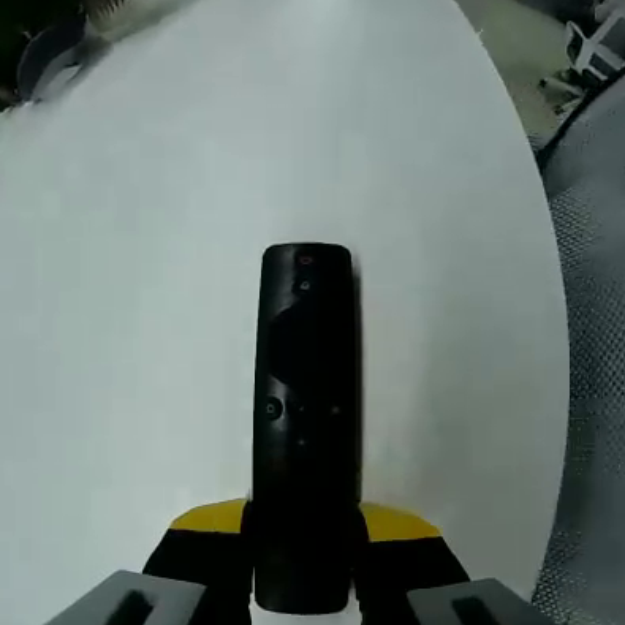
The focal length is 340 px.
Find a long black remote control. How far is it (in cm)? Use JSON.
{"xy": [303, 508], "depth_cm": 9.9}
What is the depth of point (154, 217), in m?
0.159
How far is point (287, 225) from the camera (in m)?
0.152
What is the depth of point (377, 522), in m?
0.088
